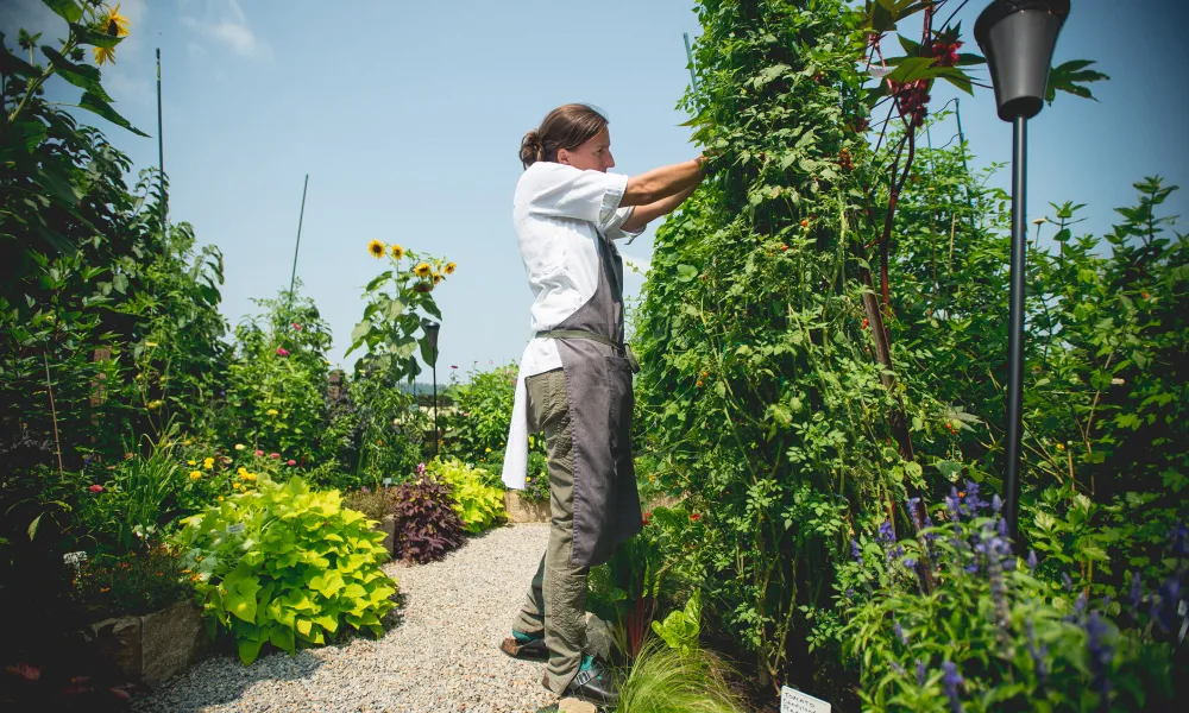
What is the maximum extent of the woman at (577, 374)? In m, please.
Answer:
Roughly 1.71 m at its longest.
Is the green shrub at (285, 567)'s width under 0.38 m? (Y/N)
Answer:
N
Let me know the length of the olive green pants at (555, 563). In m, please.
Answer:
My estimate is 0.91 m.
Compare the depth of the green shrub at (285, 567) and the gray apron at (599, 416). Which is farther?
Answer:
Farther: the green shrub
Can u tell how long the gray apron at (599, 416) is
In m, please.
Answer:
I'd put the gray apron at (599, 416) at 0.94 m.
